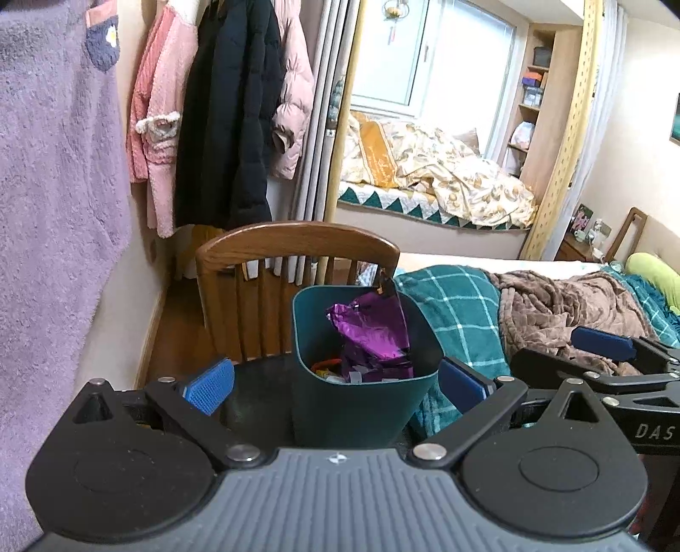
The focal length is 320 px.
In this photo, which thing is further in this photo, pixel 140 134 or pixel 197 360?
pixel 197 360

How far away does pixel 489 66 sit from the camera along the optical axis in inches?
79.11

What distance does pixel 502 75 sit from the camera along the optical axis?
207.5cm

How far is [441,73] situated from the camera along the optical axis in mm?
2013

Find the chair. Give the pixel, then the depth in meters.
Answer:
[298, 242], 0.677 meters

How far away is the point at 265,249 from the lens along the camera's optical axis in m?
0.652

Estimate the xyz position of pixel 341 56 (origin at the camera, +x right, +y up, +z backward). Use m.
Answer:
(0.011, 0.948, -1.097)

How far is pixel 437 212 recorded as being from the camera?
1.838m

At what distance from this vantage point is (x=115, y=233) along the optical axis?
0.517 m

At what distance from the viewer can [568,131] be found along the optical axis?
1570 mm

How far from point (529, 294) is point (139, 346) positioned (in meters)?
1.446

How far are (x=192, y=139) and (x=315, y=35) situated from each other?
68.9 centimetres

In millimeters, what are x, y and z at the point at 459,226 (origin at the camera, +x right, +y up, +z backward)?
(789, 351, -1944)

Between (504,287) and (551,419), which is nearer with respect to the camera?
(551,419)

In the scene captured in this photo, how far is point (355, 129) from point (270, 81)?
105.6 cm

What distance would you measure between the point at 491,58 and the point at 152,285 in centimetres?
297.3

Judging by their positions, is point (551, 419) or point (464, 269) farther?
point (464, 269)

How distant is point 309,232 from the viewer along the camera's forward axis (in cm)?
67.6
